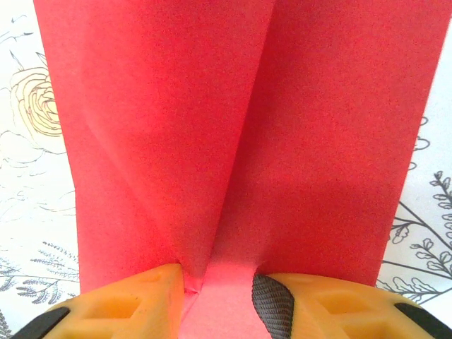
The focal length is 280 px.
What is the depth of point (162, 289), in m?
0.070
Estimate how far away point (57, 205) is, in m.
0.096
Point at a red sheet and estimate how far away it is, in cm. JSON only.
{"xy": [239, 132], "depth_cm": 7.0}
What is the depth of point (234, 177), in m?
0.076
